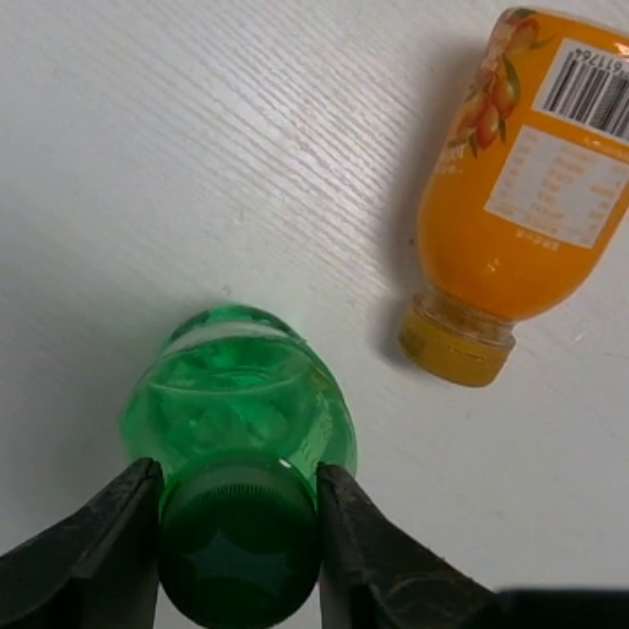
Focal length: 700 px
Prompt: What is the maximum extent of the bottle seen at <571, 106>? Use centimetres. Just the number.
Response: 11.4

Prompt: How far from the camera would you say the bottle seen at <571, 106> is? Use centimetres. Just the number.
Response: 19.3

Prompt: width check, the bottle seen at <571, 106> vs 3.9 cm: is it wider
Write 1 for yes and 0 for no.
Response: 1

